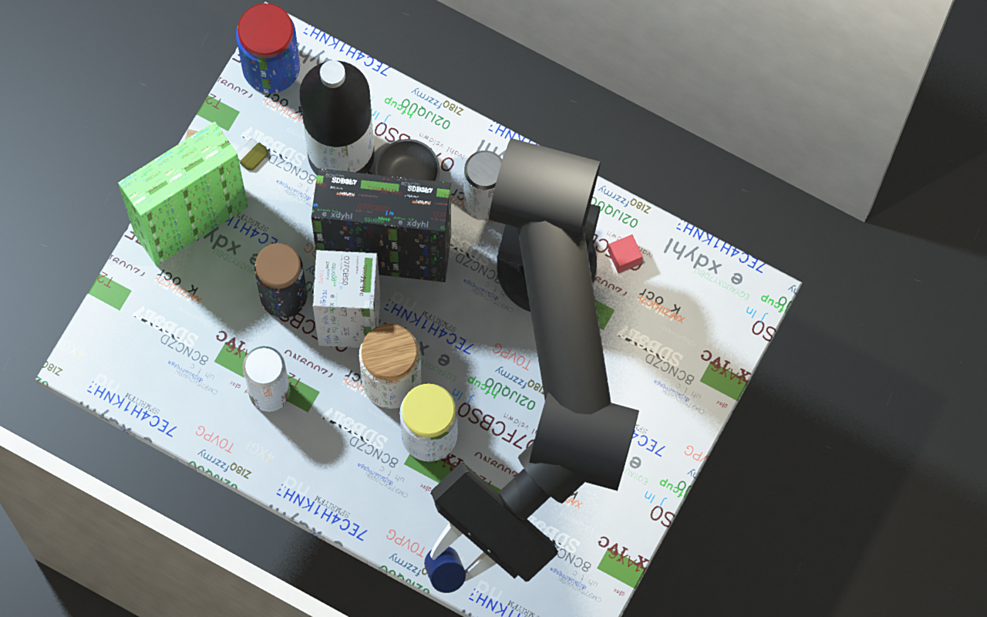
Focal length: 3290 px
In this image, which is closer: the box @ column 385, row 221 or the surface at column 842, row 363? Tell me briefly.
=> The box @ column 385, row 221 is closer.
Report the depth value at the can @ column 266, row 379. Tell me briefly.
=> Approximately 13.4 ft.
Along the viewing direction, how far away is the bottle @ column 337, row 118? Tell me briefly.
=> I'd say 13.3 ft.
the cube @ column 624, row 254 further than 30 ft from cam
(Y/N)
=> N
In this picture, how far from the camera is the surface at column 402, row 369? Tell me briefly.
=> About 13.4 ft.
